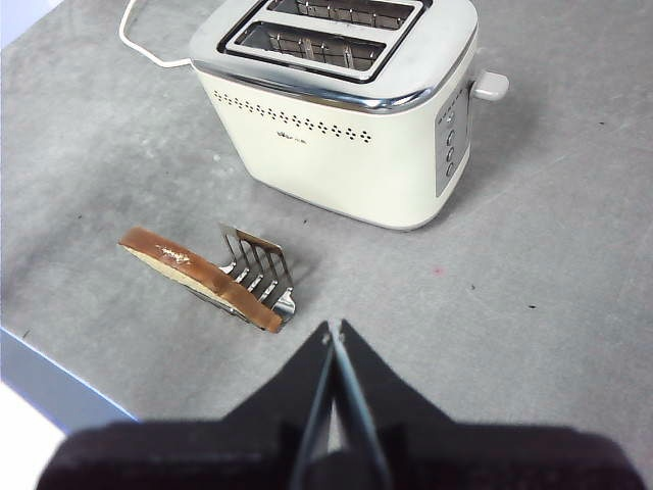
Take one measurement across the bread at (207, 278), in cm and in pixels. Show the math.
Actual span ≈ 16.2 cm
Opposite edges: (125, 234), (281, 319)
Apparent span = √((281 − 125)² + (319 − 234)²) = 178 px
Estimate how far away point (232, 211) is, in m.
0.553
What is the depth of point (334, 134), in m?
0.386
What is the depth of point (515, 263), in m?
0.445
